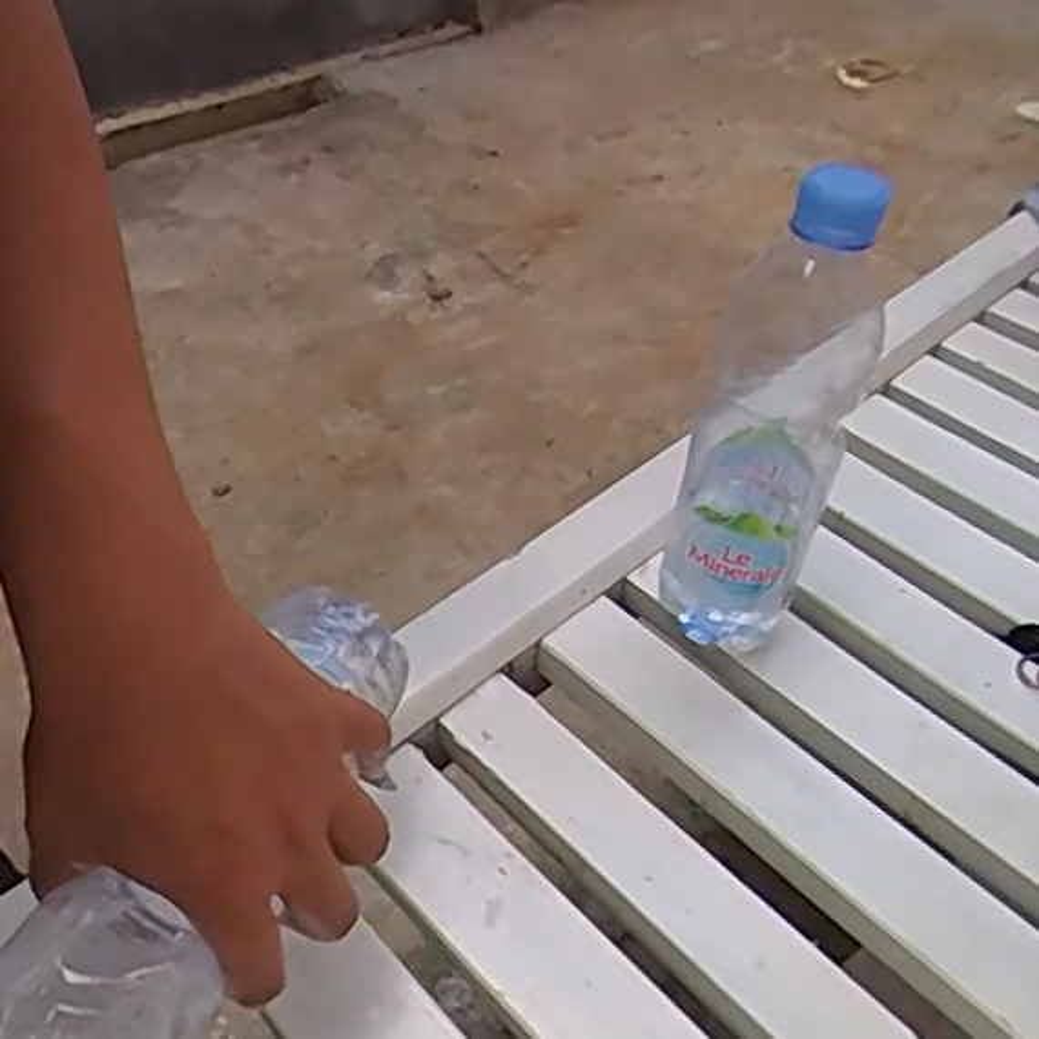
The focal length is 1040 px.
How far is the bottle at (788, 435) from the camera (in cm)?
46.1
